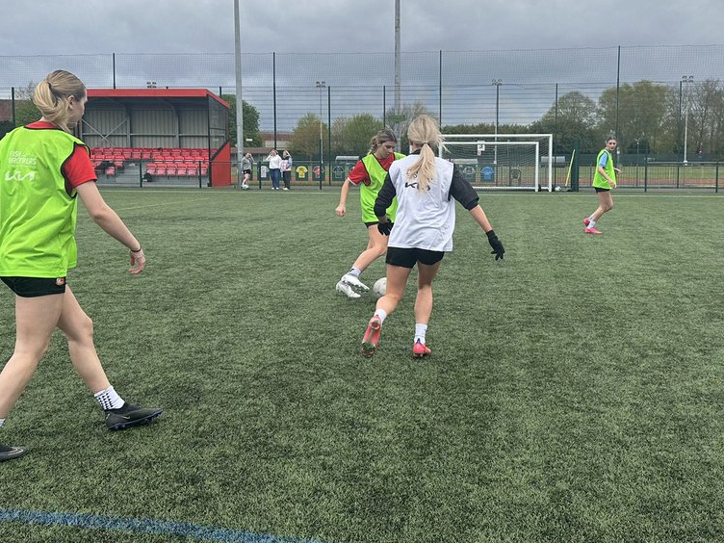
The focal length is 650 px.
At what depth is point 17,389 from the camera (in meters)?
3.22

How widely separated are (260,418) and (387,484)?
1.04m

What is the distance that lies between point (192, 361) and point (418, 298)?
5.45 feet

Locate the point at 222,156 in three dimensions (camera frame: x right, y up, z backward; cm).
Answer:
(-691, 580, -3262)

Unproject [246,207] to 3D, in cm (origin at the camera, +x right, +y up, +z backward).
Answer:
(-328, 188, -1887)

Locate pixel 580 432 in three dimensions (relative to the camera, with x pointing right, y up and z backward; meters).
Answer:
(1.15, -0.84, -3.41)

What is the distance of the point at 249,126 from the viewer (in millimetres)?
69243

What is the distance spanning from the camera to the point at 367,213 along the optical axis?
7.38 metres

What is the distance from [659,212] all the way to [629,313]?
12.5 meters

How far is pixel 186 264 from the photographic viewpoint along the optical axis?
28.7 feet

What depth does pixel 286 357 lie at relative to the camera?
15.7ft

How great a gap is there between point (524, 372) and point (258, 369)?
180cm

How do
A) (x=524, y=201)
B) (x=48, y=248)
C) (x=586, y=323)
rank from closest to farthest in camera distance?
(x=48, y=248)
(x=586, y=323)
(x=524, y=201)

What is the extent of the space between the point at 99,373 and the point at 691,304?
5.26 meters

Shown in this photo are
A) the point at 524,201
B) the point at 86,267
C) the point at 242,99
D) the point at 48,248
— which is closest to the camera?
the point at 48,248

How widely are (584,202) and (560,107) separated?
49.8 ft

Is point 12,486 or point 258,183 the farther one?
point 258,183

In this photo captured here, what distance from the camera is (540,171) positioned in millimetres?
31308

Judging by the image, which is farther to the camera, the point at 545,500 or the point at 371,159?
the point at 371,159

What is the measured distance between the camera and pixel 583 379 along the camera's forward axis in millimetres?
4189

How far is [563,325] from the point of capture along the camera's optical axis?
18.1 feet

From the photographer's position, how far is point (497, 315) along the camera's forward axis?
5.93m

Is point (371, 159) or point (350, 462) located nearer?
point (350, 462)
